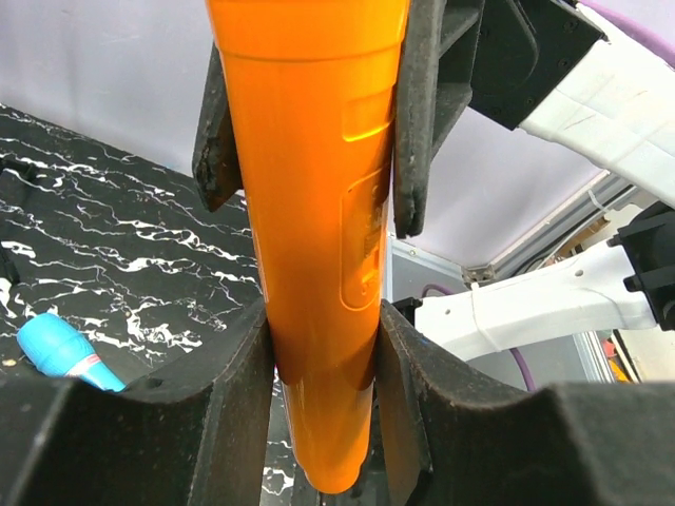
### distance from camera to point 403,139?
7.6 centimetres.

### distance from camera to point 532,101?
20.9 centimetres.

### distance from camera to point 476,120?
55.6 centimetres.

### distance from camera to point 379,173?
8.4 centimetres.

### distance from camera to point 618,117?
22.5 centimetres.

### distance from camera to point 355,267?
9.5 centimetres.

